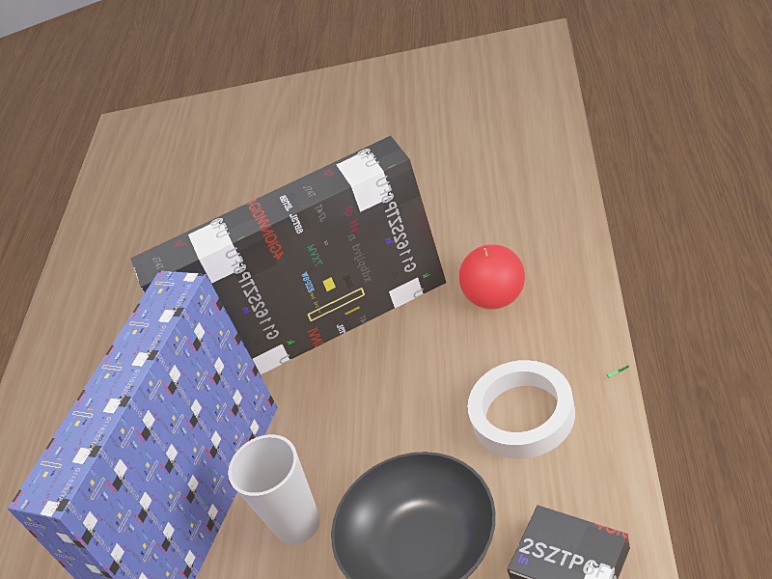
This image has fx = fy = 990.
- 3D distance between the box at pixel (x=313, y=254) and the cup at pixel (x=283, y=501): 27.8 centimetres
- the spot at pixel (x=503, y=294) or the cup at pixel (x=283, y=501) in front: the cup at pixel (x=283, y=501)
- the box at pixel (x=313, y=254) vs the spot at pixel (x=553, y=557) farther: the box at pixel (x=313, y=254)
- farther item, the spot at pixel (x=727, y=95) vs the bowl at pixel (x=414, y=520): the spot at pixel (x=727, y=95)
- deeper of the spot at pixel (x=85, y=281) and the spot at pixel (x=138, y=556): the spot at pixel (x=85, y=281)
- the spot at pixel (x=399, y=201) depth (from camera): 106.2 centimetres
